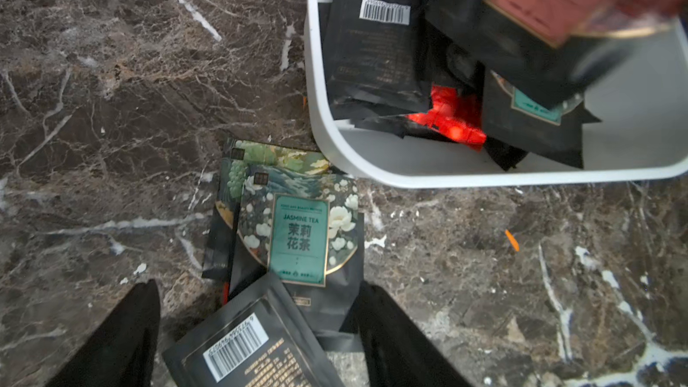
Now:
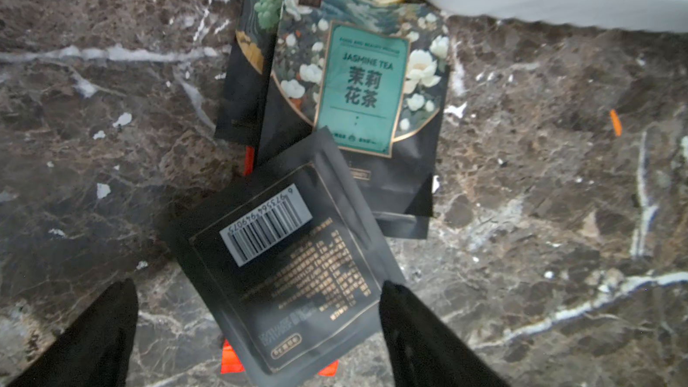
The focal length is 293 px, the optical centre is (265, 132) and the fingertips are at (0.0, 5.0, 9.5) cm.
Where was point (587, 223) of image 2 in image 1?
[510, 329]
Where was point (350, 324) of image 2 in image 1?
out of view
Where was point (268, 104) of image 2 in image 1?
[236, 253]
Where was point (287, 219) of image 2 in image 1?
[250, 341]
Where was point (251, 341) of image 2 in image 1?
out of view
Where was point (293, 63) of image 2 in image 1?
[252, 223]
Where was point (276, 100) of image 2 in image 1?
[241, 250]
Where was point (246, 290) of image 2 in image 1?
out of view
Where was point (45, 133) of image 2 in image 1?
[88, 282]
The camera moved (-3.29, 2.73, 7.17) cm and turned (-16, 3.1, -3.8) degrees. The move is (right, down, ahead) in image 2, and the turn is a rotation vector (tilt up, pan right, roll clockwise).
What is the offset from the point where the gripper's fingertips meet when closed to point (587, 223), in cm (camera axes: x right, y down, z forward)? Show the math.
In image 1: (510, 329)
Lens distortion: small
Corrected for the turn = (510, 329) rotated by (16, -3.1, 3.8) degrees = (446, 234)
Parallax in x = 446 - 587 = -141 px
Pixels from centre = 446 - 265 = 181 px
Depth = (focal length * move right - pixels from centre * move ahead) / parallax = (293 * (-3.29) - 181 * 7.17) / (-141) = (-963.97 - 1297.77) / (-141) = -2261.74 / (-141) = 16.0 cm
Right of the camera ~ 17.7 cm
Down from the camera ~ 4.7 cm
From the fingertips = (right, down, depth) - fingertips = (17.7, 4.7, 16.0) - (0.0, 5.0, 9.5) = (17.7, -0.3, 6.5) cm
Between the fingers? no
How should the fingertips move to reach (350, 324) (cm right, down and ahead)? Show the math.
In image 1: out of view, so can't triangulate
Estimated depth ~ 13.0 cm
Right of the camera ~ 3.8 cm
Down from the camera ~ 8.0 cm
From the fingertips = (right, down, depth) - fingertips = (3.8, 8.0, 13.0) - (0.0, 5.0, 9.5) = (3.8, 3.0, 3.5) cm
Between the fingers? no
